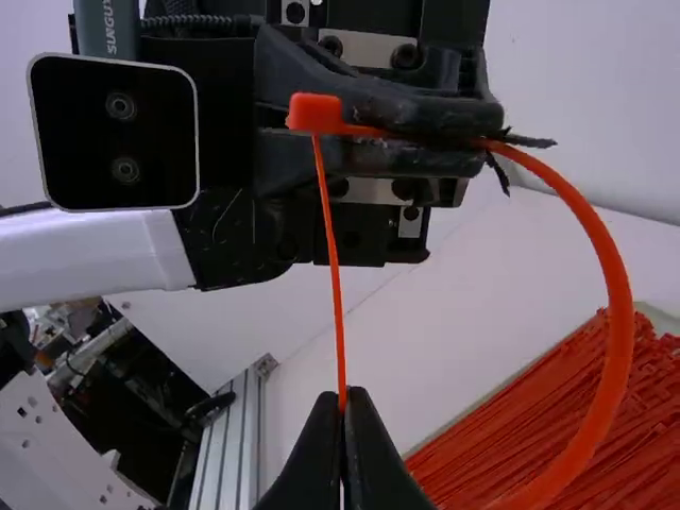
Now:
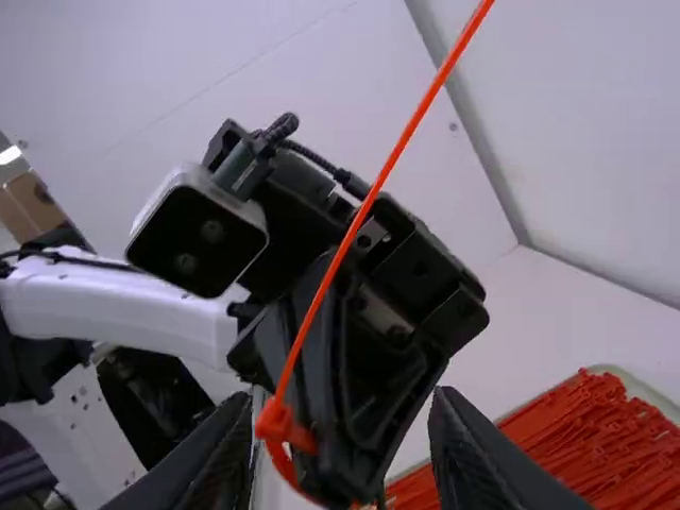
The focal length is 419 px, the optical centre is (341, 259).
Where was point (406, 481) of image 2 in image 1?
[421, 455]
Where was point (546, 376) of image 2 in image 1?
[561, 322]
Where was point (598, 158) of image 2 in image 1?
[597, 71]
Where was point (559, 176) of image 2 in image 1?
[551, 102]
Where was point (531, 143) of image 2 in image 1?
[517, 69]
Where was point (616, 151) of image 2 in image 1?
[619, 57]
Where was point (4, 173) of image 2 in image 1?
out of view
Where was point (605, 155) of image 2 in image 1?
[605, 65]
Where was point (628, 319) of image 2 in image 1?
[643, 249]
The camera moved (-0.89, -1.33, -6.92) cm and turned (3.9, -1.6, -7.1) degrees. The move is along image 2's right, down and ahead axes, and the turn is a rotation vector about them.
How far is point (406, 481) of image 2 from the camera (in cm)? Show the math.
Same point in image 1: (421, 455)
Lens distortion: small
Corrected for the turn = (421, 455) rotated by (-3.9, 1.6, 7.1) degrees = (409, 502)
Shift in y = 502 - 481 = 21 px
Pixels from centre = 502 - 259 = 243 px
Depth = (focal length · move down - pixels from centre · move ahead) / shift = (419 · (-1.33) - 243 · (-6.92)) / 21 = (-557.27 - (-1681.56)) / 21 = 1124.29 / 21 = 53.5 cm
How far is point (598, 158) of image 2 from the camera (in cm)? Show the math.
Same point in image 1: (597, 71)
Lens distortion: small
Corrected for the turn = (597, 71) rotated by (-3.9, 1.6, 7.1) degrees = (626, 134)
Shift in x = 626 - 598 = 28 px
Pixels from centre = 626 - 341 = 285 px
Depth = (focal length · move right - pixels from centre · move ahead) / shift = (419 · (-0.89) - 285 · (-6.92)) / 28 = (-372.91 - (-1972.2)) / 28 = 1599.29 / 28 = 57.1 cm
